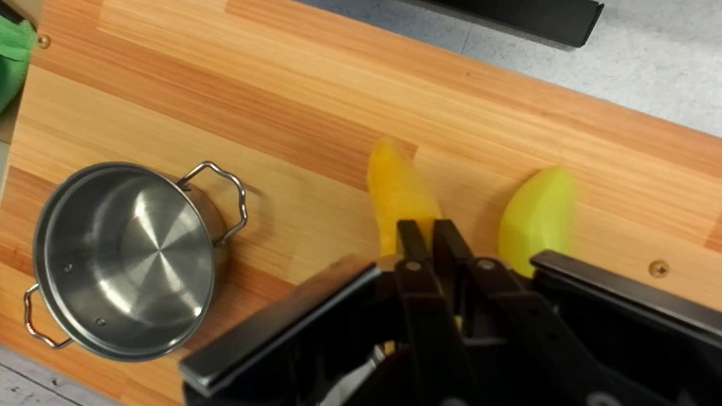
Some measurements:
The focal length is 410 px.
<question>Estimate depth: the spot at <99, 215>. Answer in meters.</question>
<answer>The spot at <99, 215> sits about 0.231 m away.</answer>
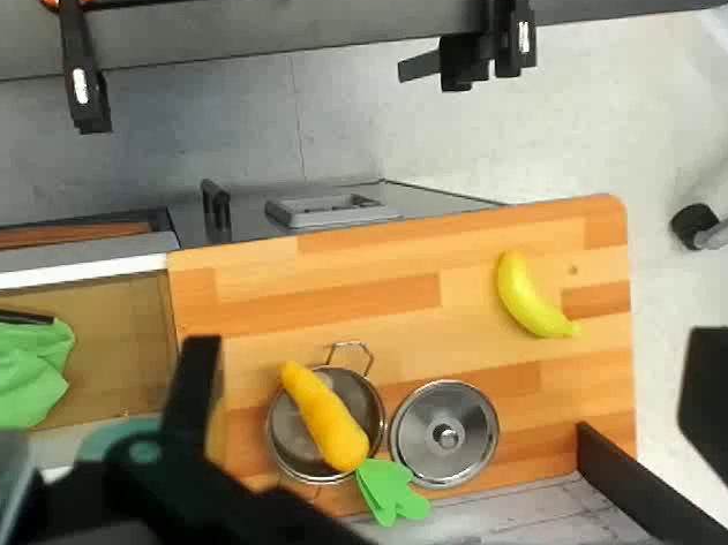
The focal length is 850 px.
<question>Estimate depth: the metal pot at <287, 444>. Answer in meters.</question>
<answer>The metal pot at <287, 444> sits about 0.699 m away.</answer>
